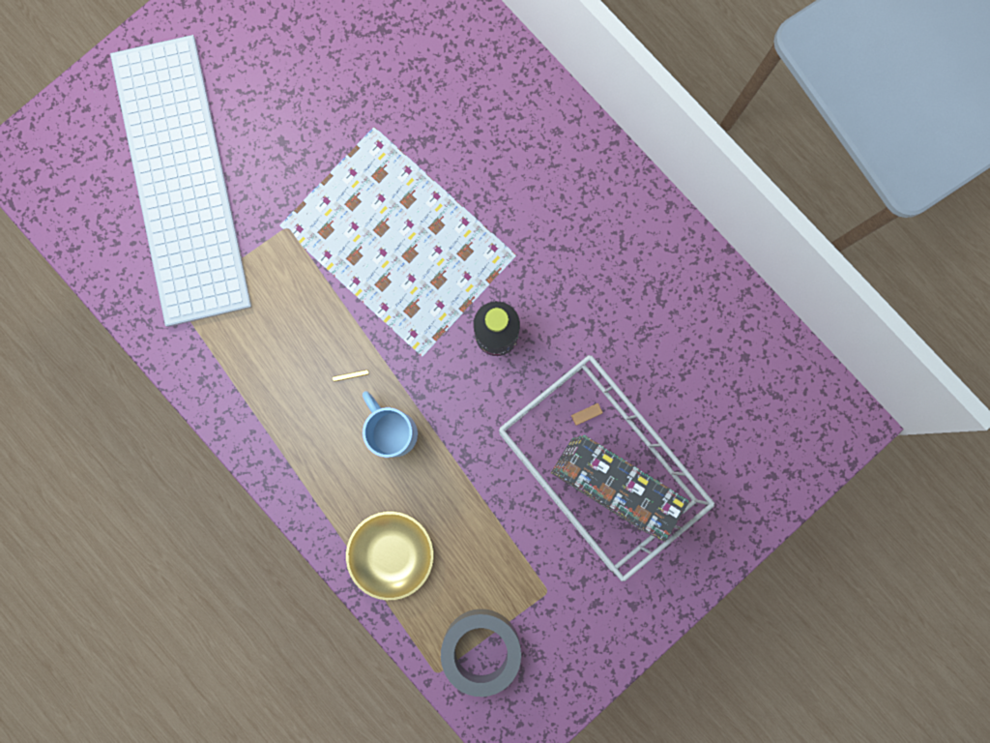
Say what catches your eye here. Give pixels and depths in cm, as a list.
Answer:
- keyboard [181,181]: 139.4 cm
- box [620,487]: 116.3 cm

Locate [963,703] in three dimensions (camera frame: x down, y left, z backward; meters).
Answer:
(0.741, -1.045, -2.059)

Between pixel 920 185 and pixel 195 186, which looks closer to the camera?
pixel 195 186

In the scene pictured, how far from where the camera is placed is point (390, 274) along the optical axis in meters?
1.399

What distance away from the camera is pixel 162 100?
1409mm

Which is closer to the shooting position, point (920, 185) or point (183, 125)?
point (183, 125)

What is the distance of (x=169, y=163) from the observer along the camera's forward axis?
55.00 inches

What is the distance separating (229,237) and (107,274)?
196 millimetres

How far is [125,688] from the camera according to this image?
2.065m

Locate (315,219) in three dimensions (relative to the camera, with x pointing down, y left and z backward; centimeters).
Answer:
(-23.2, 27.3, -140.7)

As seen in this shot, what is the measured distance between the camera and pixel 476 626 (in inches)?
51.27

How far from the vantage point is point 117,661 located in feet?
6.792

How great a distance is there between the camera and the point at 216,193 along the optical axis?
1.393 metres

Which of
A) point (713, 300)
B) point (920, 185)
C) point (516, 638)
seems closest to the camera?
point (516, 638)

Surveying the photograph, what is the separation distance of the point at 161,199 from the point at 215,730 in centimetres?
125.6

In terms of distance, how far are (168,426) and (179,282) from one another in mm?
830

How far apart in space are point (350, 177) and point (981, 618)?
67.05 inches

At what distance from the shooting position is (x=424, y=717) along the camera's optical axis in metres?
2.058
